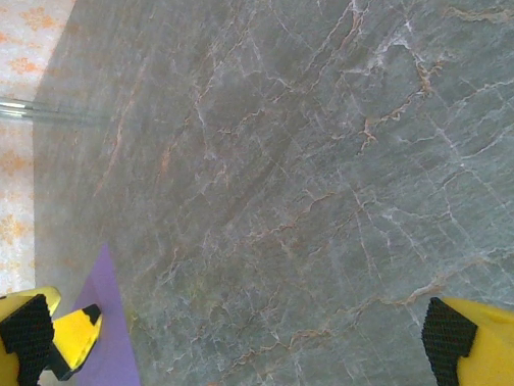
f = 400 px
sideways move to the sheet @ (x=110, y=369) (inches; use signs: + is right): -5.1
remaining stroke from the gripper tips to the sheet @ (x=110, y=369) (inches): 8.0
